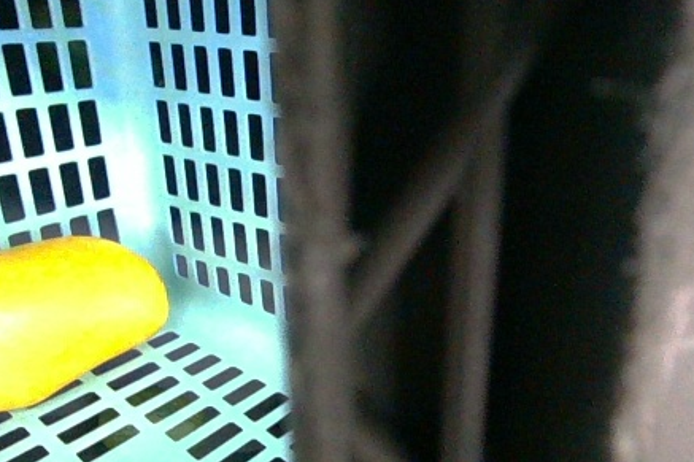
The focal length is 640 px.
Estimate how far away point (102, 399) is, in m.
0.281
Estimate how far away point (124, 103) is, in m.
0.310
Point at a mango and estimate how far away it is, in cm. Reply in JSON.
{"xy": [30, 321], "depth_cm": 25.1}
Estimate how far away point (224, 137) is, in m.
0.291
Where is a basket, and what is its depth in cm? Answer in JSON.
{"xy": [202, 92], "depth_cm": 28.8}
